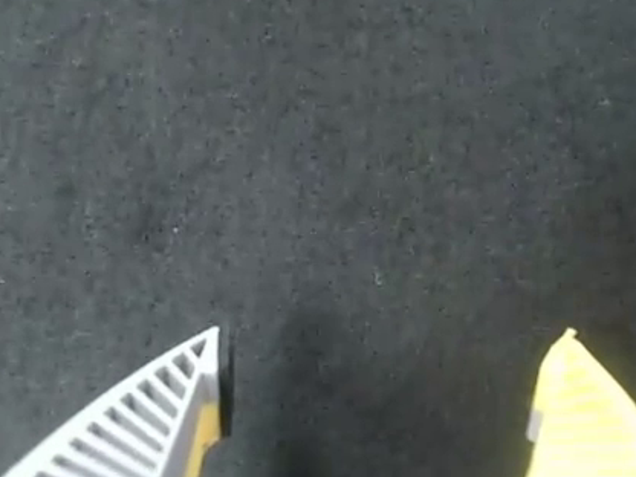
- How far does the surface at (193, 408) lie from the point of view of this shot? Roughly is fine. Don't use digits.
- Eleven centimetres
- In this picture, how far from the camera is the surface at (303, 415)? Roughly is fine. Don't use digits.
- Fifteen centimetres
- depth of the surface at (147, 216)
Roughly is fine. Don't use digits.
- Sixteen centimetres
- Camera-to-surface at (364, 346) range? Roughly is fine. Don't use digits.
- Fifteen centimetres
- I want to know how far the surface at (444, 476) is from the camera. Roughly is fine. Don't use digits.
- Fifteen centimetres
- Tell me the distance from the viewpoint to the surface at (240, 439). Roughly is fine. Don't use digits.
- Fifteen centimetres
